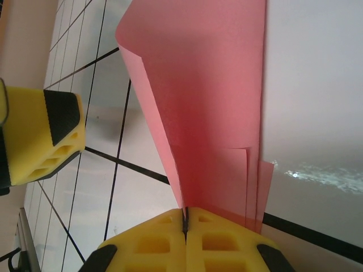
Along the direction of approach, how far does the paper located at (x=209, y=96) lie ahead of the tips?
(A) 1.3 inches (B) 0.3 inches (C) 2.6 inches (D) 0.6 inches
A
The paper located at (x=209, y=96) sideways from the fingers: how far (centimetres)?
Right by 1.1 centimetres.
